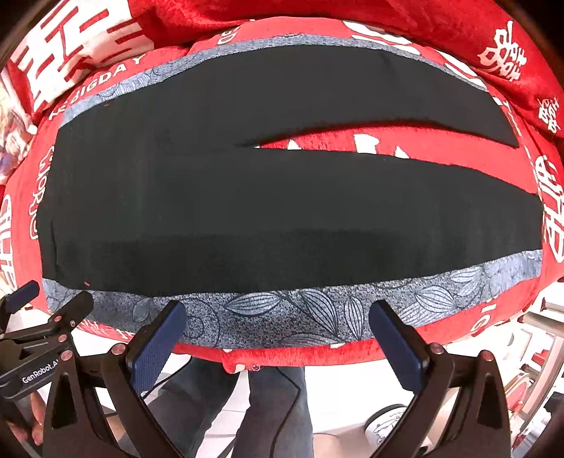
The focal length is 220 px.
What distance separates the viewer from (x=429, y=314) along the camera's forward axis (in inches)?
6.69

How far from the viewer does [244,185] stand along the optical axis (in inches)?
7.24

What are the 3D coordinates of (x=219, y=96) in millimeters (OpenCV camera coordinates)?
(-60, -152, 187)

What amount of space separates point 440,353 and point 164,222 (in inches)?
8.59

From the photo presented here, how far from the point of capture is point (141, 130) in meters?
0.188

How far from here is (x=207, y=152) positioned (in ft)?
0.610

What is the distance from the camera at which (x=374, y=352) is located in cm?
20.2

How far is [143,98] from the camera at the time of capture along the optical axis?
19.7 centimetres

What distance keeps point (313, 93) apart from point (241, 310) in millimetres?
226

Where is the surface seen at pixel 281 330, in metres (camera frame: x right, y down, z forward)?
(0.004, 0.080, 0.181)

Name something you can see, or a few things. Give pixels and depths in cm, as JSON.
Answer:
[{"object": "black pants", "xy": [247, 197], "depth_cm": 18.3}, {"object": "grey leaf-patterned cloth", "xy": [282, 314], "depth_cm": 17.9}, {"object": "red blanket", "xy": [423, 148], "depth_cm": 18.3}]

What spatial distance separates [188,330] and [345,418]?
3.180 ft

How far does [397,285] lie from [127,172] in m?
0.292

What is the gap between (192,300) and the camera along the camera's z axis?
18.2 cm

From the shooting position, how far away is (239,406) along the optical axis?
0.692 m
